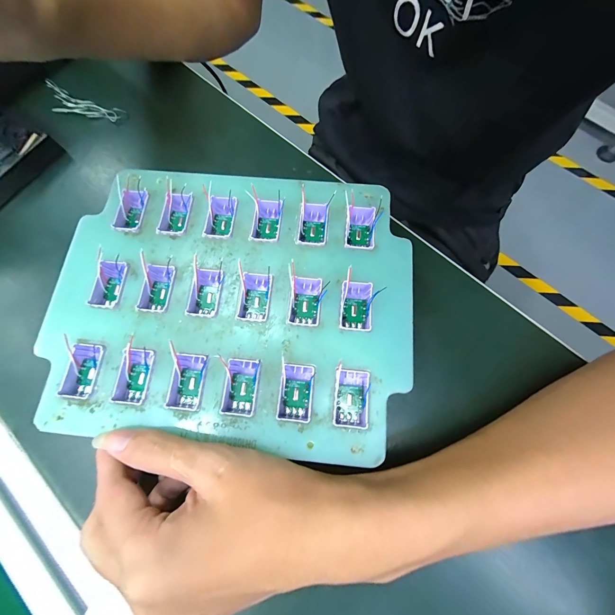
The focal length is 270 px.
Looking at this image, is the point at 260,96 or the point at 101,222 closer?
the point at 101,222

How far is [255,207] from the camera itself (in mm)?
190

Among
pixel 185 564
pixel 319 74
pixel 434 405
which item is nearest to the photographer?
pixel 185 564

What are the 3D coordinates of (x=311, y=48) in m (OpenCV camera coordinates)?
(0.015, -0.966, 1.009)

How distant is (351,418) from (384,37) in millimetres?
327

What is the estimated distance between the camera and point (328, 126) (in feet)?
1.254

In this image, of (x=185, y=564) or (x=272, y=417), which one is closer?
(x=185, y=564)

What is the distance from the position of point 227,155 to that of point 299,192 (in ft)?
0.338

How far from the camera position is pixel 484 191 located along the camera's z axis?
358 millimetres

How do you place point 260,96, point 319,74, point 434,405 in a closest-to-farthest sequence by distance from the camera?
point 434,405
point 319,74
point 260,96

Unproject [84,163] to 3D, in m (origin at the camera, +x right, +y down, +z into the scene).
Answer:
(-0.201, -0.130, 0.244)

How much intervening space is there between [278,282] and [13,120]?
0.296 meters

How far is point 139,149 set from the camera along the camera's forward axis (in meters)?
0.261

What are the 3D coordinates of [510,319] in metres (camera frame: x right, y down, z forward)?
(0.148, 0.009, 0.197)

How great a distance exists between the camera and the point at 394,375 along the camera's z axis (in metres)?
0.157

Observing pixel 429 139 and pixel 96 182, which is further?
pixel 429 139

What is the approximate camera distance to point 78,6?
17.1 cm

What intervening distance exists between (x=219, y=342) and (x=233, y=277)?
0.139 ft

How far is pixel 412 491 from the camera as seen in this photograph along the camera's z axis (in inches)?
4.98

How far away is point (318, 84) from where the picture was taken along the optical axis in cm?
107.3

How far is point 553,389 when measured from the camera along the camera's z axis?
0.529 ft

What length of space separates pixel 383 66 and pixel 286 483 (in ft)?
1.187

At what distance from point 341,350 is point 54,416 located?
0.171 metres
